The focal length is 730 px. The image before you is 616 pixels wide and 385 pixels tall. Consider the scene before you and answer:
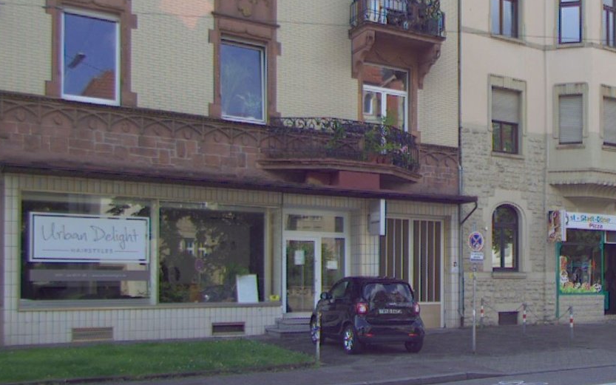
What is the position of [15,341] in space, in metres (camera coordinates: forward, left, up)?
(15.57, 5.74, -2.90)

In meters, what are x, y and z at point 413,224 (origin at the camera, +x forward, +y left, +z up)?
(20.64, -3.03, -0.86)

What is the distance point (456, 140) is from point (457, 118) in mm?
631

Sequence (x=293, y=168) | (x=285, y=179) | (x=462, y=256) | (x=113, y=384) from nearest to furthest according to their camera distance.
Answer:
(x=113, y=384) < (x=285, y=179) < (x=293, y=168) < (x=462, y=256)

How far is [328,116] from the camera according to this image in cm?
1851

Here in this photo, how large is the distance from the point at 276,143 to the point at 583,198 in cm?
1064

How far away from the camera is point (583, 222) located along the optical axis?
74.6 ft

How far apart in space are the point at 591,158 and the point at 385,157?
734 centimetres

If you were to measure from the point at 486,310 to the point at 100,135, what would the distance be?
1142cm

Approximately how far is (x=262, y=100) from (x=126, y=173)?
387cm

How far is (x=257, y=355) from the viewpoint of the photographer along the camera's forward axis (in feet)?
41.1

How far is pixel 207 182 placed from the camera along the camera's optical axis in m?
18.1

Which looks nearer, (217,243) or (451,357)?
(451,357)

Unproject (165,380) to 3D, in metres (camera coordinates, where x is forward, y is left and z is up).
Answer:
(10.87, 2.03, -2.63)

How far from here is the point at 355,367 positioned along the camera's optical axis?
12.3 m

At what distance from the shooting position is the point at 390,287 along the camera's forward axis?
1485 centimetres

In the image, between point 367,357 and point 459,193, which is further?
point 459,193

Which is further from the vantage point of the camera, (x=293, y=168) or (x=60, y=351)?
(x=293, y=168)

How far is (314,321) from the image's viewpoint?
53.7ft

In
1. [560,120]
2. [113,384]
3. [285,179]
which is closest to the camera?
[113,384]

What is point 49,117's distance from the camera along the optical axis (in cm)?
1685

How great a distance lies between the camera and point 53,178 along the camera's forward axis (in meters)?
16.8

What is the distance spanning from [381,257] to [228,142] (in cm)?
514
